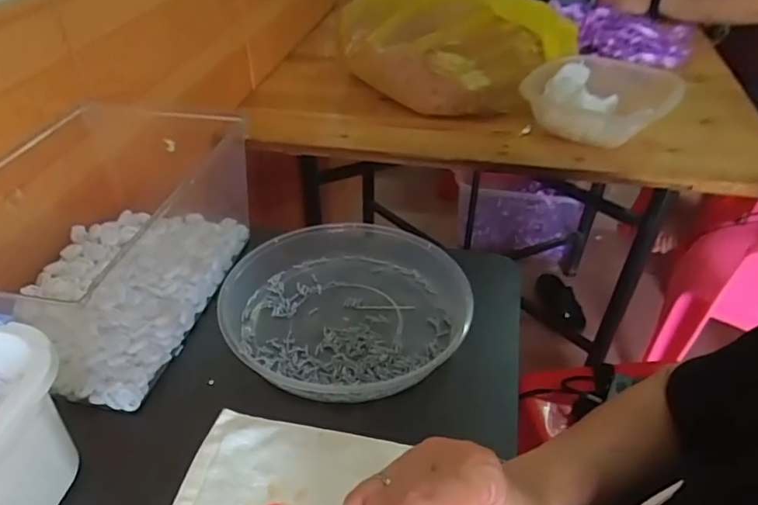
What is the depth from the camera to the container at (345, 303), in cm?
52.4
